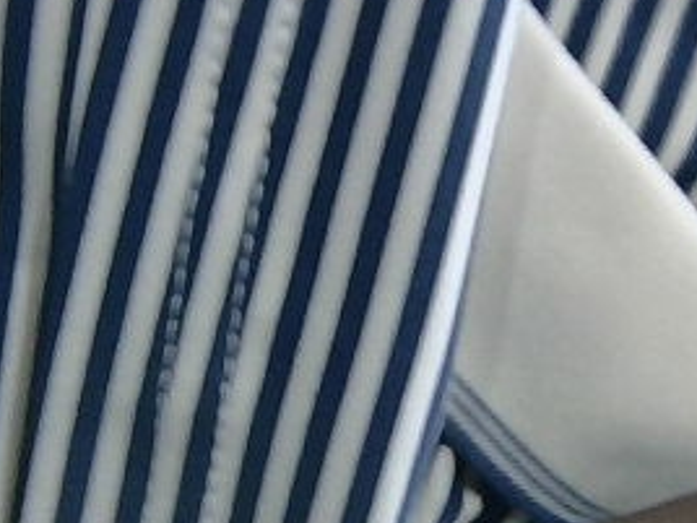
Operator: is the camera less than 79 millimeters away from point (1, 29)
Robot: No.
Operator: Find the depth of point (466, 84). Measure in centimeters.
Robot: It's roughly 13.0 centimeters from the lens.
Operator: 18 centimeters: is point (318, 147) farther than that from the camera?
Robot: No.
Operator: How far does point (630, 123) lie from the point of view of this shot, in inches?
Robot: Looks like 5.8 inches.
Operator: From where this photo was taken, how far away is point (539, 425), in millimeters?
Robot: About 140 millimeters from the camera.
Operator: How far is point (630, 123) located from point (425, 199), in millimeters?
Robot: I'd say 32 millimeters.
